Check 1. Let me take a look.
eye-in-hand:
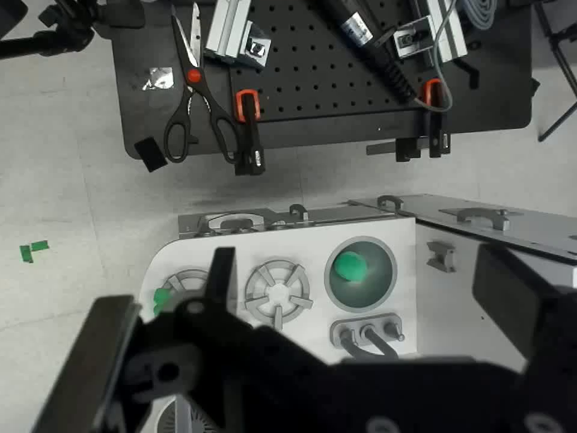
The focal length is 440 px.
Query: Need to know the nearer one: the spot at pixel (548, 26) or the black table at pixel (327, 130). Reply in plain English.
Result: The black table at pixel (327, 130) is closest.
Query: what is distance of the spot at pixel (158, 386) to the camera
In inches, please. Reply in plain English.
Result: It's about 4.4 inches away.
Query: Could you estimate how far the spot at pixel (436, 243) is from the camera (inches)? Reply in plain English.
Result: Roughly 35.9 inches from the viewpoint.
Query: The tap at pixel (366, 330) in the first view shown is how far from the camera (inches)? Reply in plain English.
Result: Roughly 38.1 inches.
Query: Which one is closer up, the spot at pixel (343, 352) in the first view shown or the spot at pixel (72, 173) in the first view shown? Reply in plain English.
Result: Pretty sure it's the spot at pixel (343, 352) in the first view shown.
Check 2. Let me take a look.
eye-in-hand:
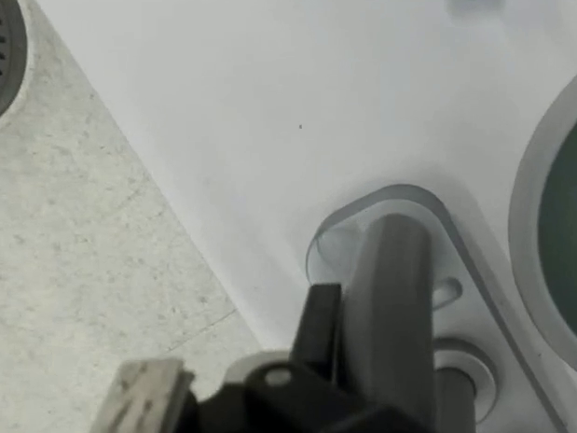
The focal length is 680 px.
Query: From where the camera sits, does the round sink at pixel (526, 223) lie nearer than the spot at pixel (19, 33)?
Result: yes
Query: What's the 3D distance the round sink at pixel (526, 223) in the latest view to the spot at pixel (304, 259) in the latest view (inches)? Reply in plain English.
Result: Close to 3.9 inches.
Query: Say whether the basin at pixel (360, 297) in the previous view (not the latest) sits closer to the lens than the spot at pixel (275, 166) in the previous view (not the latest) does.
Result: yes
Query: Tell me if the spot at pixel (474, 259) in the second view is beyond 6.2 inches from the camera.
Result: yes
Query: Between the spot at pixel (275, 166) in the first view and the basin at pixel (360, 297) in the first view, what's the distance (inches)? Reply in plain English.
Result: About 22.6 inches apart.
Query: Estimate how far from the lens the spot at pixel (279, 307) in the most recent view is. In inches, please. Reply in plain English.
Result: The camera is 12.4 inches from the spot at pixel (279, 307) in the most recent view.
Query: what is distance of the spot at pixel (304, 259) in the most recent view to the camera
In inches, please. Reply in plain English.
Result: Maybe 12.0 inches.
